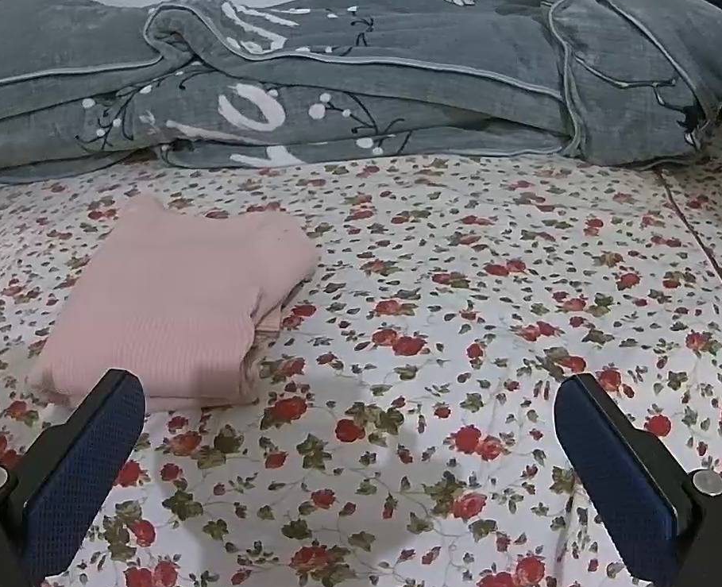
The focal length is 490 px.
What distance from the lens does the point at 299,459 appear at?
307 mm

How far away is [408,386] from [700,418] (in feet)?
0.73

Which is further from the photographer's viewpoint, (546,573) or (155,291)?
(155,291)

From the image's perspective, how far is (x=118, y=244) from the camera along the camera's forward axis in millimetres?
420

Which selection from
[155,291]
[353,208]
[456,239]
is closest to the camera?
[155,291]

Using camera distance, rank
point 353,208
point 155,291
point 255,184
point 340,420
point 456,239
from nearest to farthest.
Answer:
point 340,420, point 155,291, point 456,239, point 353,208, point 255,184

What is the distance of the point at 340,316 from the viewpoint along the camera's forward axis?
409mm

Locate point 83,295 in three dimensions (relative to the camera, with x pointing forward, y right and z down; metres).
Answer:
(0.352, -0.224, 0.007)

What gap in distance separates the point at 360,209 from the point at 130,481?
394mm

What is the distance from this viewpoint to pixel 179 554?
270 mm

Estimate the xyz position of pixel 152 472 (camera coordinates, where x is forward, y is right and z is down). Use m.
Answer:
(0.297, -0.140, 0.125)

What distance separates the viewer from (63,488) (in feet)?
0.24

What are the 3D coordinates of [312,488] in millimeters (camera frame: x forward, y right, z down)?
(293, -30, 124)

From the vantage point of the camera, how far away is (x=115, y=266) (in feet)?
1.27

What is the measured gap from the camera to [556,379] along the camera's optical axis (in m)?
0.32

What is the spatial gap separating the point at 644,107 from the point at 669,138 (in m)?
0.06

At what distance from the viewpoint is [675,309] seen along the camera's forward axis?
0.37 metres

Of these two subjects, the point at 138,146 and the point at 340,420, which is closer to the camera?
the point at 340,420

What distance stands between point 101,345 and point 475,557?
11.24 inches

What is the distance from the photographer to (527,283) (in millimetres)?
427

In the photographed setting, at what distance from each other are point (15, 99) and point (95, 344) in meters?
0.55

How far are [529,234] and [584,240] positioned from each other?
0.205 feet

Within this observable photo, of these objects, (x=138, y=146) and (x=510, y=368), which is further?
(x=138, y=146)
